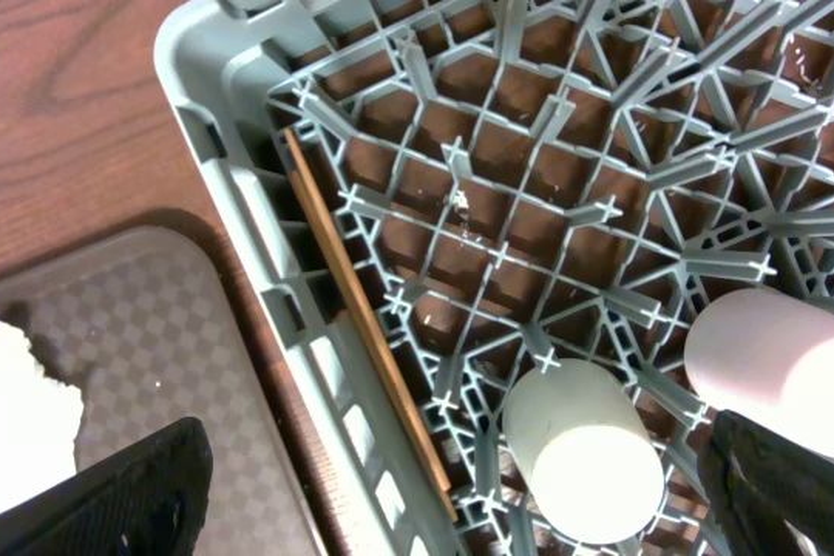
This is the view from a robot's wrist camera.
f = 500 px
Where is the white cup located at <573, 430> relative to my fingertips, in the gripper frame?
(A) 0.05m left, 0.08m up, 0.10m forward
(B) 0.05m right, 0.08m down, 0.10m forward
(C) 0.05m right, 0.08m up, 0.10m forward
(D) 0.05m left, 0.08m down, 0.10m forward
B
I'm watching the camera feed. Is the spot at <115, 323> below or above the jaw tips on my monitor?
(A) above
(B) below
A
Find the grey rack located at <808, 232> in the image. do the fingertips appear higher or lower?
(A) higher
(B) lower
B
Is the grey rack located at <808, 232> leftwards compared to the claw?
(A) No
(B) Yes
A
